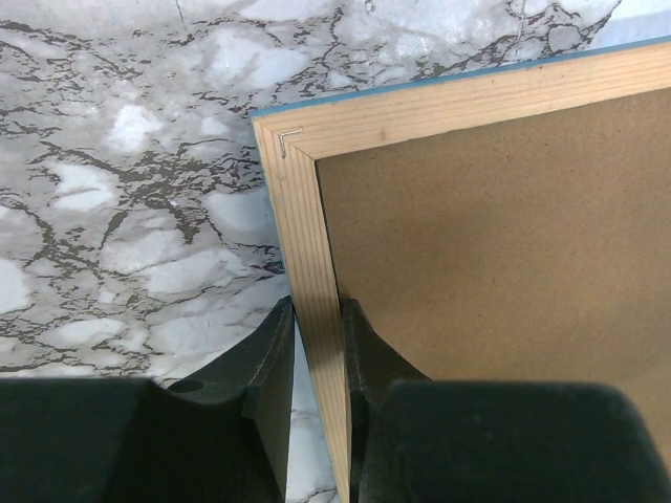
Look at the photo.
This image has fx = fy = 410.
**Question:** Do you think the spot at pixel column 169, row 143 or the spot at pixel column 511, row 194 is closer to the camera?
1. the spot at pixel column 169, row 143
2. the spot at pixel column 511, row 194
**Answer:** 1. the spot at pixel column 169, row 143

**Question:** Find the distance between the spot at pixel column 295, row 263 and the camera.
1. 25.6 centimetres
2. 12.9 centimetres
3. 100.7 centimetres
4. 50.8 centimetres
**Answer:** 2. 12.9 centimetres

**Question:** What is the range offset of the spot at pixel column 601, row 198 behind the spot at pixel column 358, row 40?
1. 1.7 centimetres
2. 3.0 centimetres
**Answer:** 2. 3.0 centimetres

